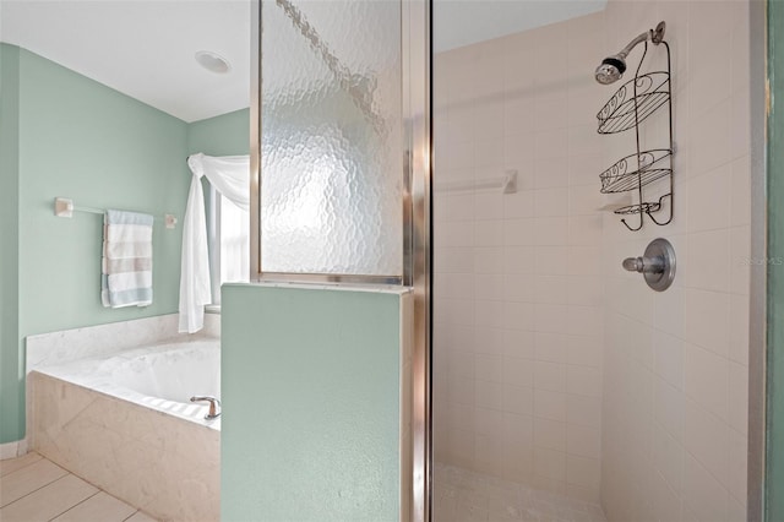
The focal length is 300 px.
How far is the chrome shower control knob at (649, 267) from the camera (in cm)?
96.2
